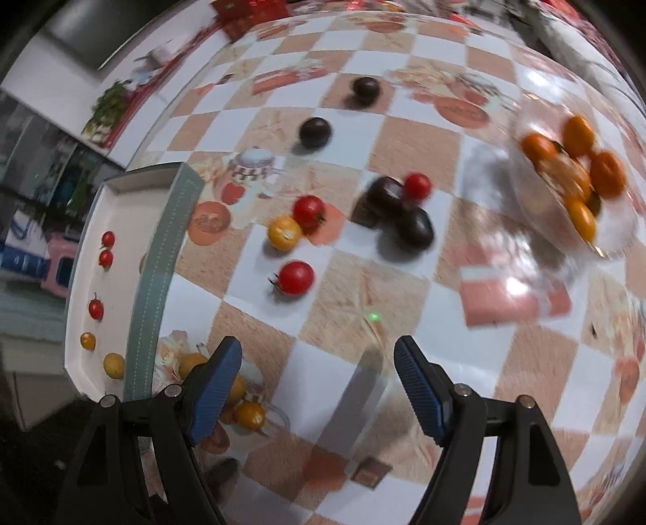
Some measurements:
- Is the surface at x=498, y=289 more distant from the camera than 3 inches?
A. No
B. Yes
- B
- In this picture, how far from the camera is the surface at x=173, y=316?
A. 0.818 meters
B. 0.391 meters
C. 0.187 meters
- C
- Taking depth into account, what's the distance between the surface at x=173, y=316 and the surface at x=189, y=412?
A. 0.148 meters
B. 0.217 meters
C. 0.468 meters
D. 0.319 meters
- A
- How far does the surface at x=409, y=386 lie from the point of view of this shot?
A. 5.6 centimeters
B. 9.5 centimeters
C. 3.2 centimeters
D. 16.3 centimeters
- B
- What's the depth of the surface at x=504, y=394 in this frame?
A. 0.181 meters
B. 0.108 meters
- B
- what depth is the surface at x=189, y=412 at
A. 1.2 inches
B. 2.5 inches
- B
